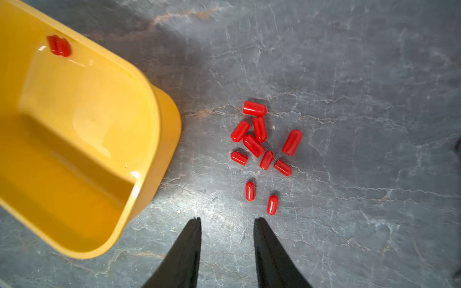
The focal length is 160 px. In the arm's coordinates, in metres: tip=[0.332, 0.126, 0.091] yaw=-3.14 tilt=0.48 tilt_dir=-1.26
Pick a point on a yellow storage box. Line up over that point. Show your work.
Yellow storage box: pixel (90, 126)
Where the gripper would land: (240, 188)
Offset right in the image ≈ -0.190 m
Offset up in the image ≈ 0.063 m
Image right, in the arm's axes = (cos(yaw), sin(yaw)) = (cos(-3.14), sin(-3.14)) = (-1.000, -0.002)
Image up, in the arm's axes = (-sin(yaw), cos(yaw)) = (0.002, -1.000)
Move = offset right * image right + offset up * image up = -0.190 * (-1.000, -0.002) + 0.063 * (0.002, -1.000) = (0.190, -0.063) m
Target = tip + move = (0.332, 0.126) + (0.190, -0.063) = (0.522, 0.063) m
Distance to move = sqrt(0.190^2 + (-0.063)^2) = 0.200 m
Lined up to begin with (within 0.02 m)? 0.200 >= 0.02, so no
